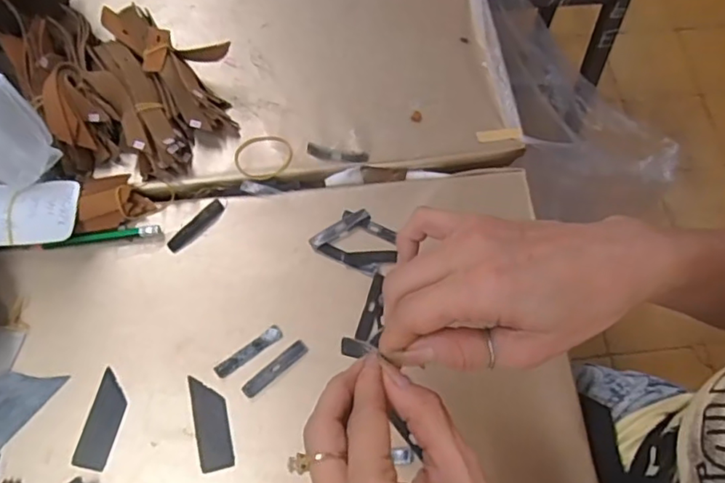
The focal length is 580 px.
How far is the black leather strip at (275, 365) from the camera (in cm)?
42.1
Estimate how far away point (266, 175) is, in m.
0.478
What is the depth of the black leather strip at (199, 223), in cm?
46.3
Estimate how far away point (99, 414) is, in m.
0.404
